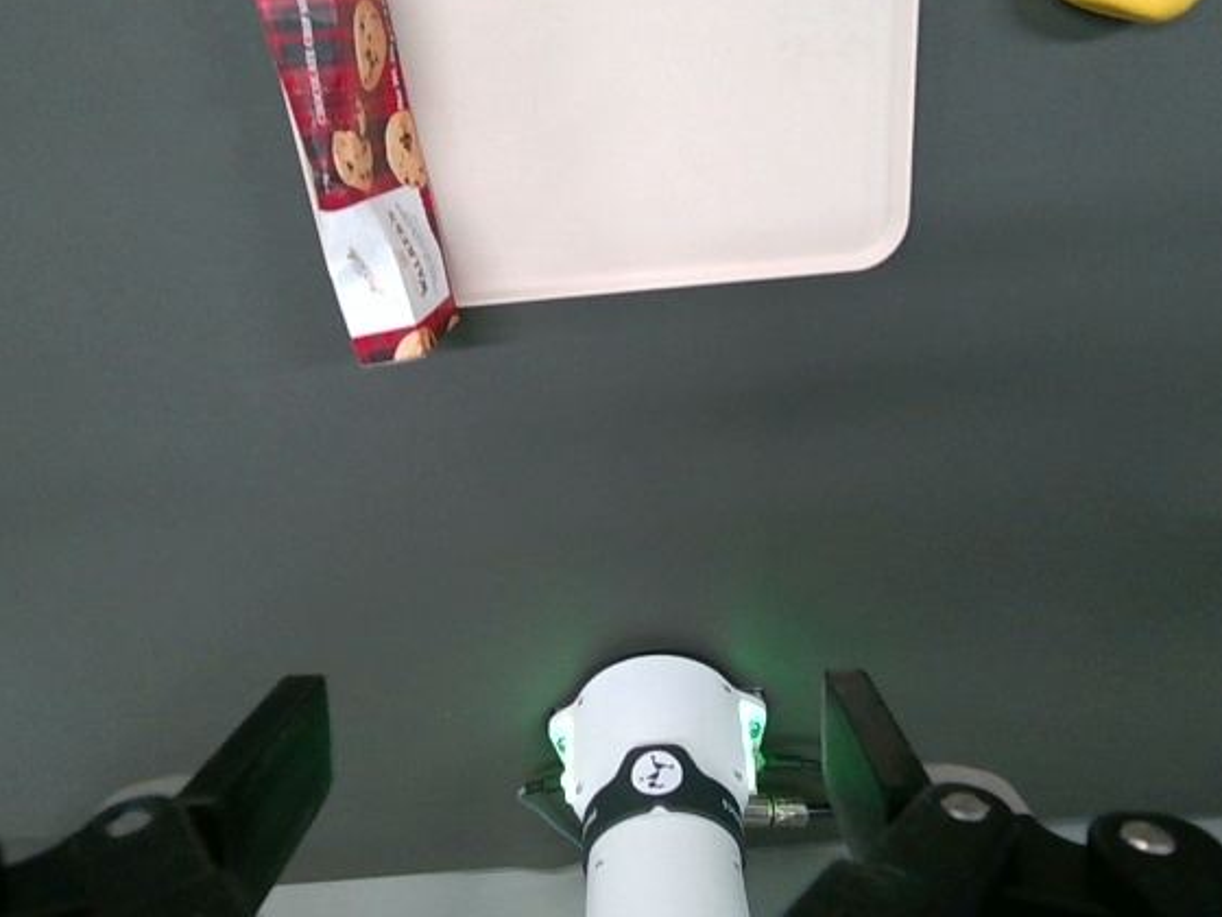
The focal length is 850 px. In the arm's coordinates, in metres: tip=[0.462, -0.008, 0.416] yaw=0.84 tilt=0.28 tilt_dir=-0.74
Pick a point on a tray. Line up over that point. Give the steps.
Tray: pixel (671, 66)
Spot straight below the gripper: (609, 204)
Offset right in the picture ~ 0.039 m
Offset up in the picture ~ 0.083 m
Picture right, in the arm's axes = (cos(yaw), sin(yaw)) = (cos(0.84), sin(0.84)) = (0.667, 0.745)
Picture up, in the arm's axes = (-sin(yaw), cos(yaw)) = (-0.745, 0.667)
Move = offset right * picture right + offset up * picture up = 0.039 * (0.667, 0.745) + 0.083 * (-0.745, 0.667) = (-0.036, 0.084) m
New position = tip + move = (0.462, -0.008) + (-0.036, 0.084) = (0.426, 0.076) m
Distance to move = sqrt((-0.036)**2 + 0.084**2) = 0.091 m
Lined up to begin with (within 0.02 m)? 0.091 >= 0.02, so no
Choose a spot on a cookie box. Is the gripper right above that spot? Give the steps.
Cookie box: pixel (354, 110)
Spot straight below the gripper: (609, 204)
Offset right in the picture ~ -0.134 m
Offset up in the picture ~ 0.068 m
Picture right, in the arm's axes = (cos(yaw), sin(yaw)) = (cos(0.84), sin(0.84)) = (0.667, 0.745)
Picture up, in the arm's axes = (-sin(yaw), cos(yaw)) = (-0.745, 0.667)
Move = offset right * picture right + offset up * picture up = -0.134 * (0.667, 0.745) + 0.068 * (-0.745, 0.667) = (-0.140, -0.054) m
New position = tip + move = (0.462, -0.008) + (-0.140, -0.054) = (0.322, -0.062) m
Distance to move = sqrt((-0.140)**2 + (-0.054)**2) = 0.150 m
Lined up (within 0.02 m)? 0.150 >= 0.02, so no
